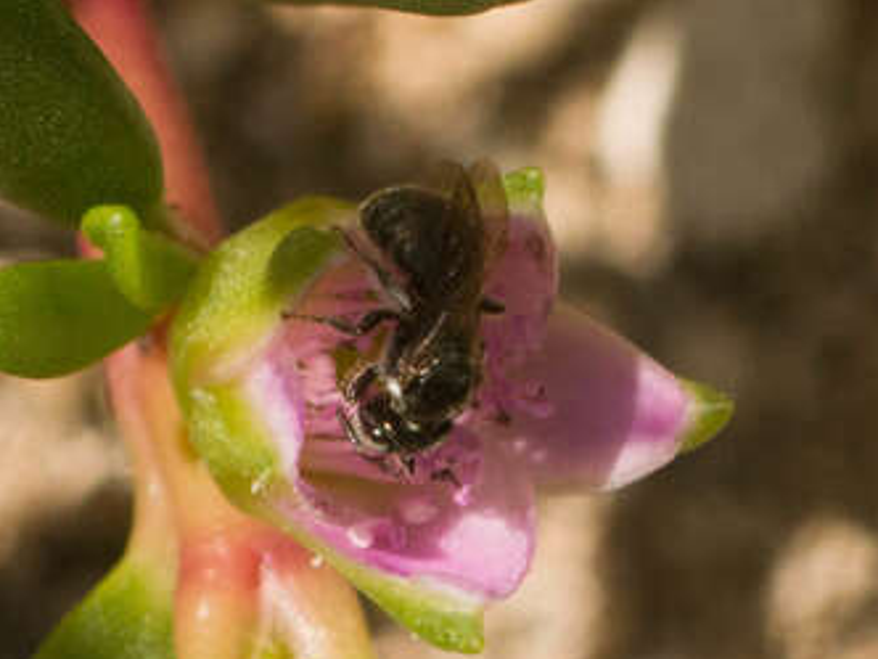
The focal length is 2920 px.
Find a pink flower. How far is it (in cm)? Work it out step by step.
Pixel: (485, 453)
Opposite edges: (173, 353), (702, 443)
Size in pixels = √((702 - 173)² + (443 - 353)²) = 537 px
True size ≈ 1.1 cm
Distance from the camera = focal length · true size / size in pixels = 2920 · 1.1 / 537 = 6.0 cm
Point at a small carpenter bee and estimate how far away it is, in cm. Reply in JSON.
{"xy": [424, 308], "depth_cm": 5.6}
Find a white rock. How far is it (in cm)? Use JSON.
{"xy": [752, 88], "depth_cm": 8.5}
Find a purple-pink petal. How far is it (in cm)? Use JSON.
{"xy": [427, 525], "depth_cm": 5.8}
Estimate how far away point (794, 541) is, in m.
0.086
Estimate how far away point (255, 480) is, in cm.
5.6
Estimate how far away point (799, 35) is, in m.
0.086
